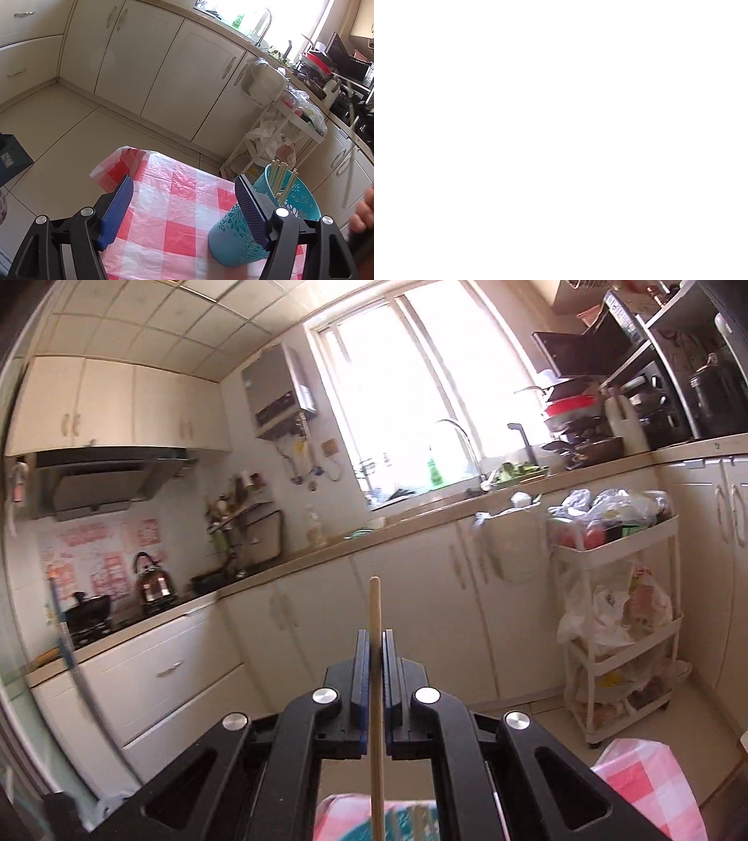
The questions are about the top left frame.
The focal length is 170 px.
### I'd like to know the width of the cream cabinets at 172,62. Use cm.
37.1

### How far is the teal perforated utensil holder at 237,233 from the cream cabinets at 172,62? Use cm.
89.1

